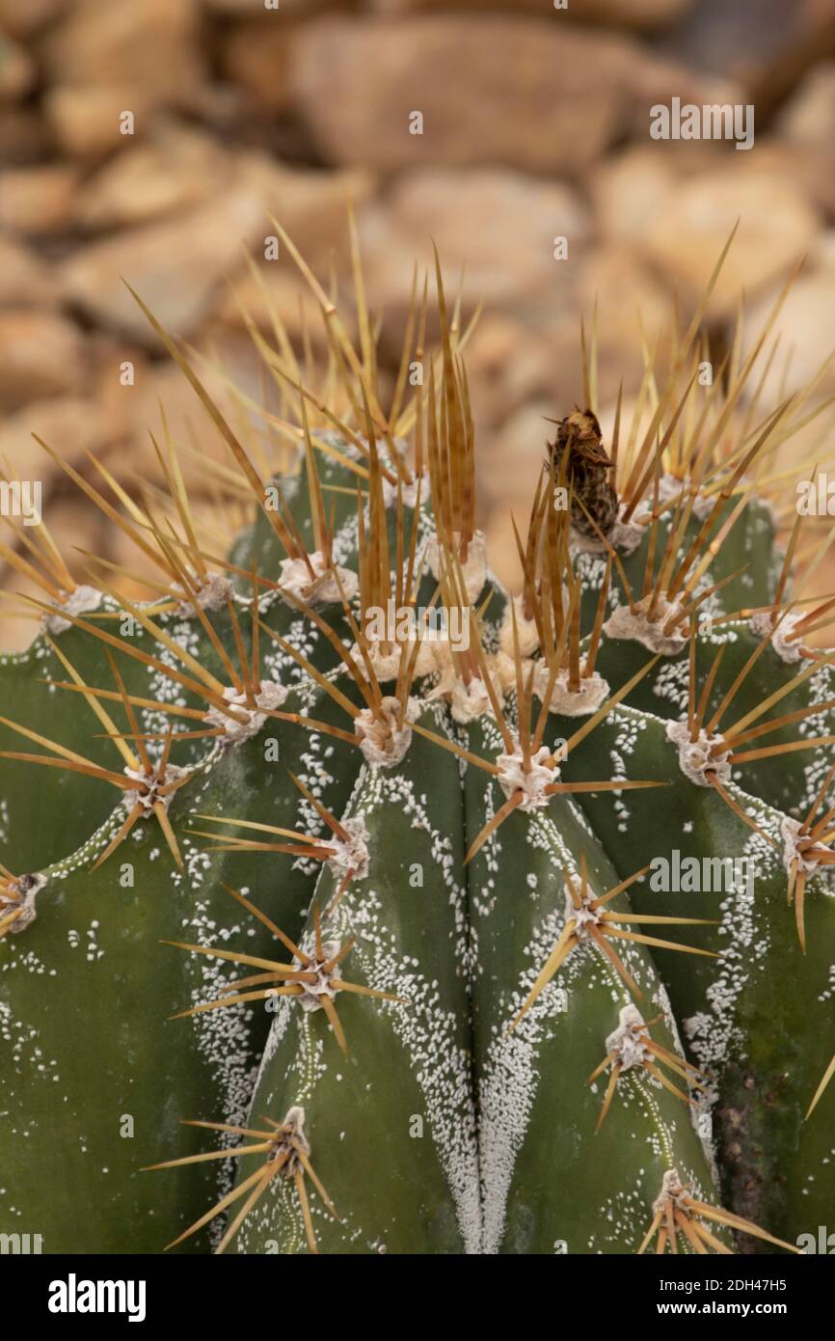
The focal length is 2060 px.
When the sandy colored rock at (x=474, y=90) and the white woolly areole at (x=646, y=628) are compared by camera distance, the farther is the sandy colored rock.
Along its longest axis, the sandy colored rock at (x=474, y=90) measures 13 cm.
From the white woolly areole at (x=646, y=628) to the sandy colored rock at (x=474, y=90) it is 42 cm.
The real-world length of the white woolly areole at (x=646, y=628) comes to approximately 1 cm.
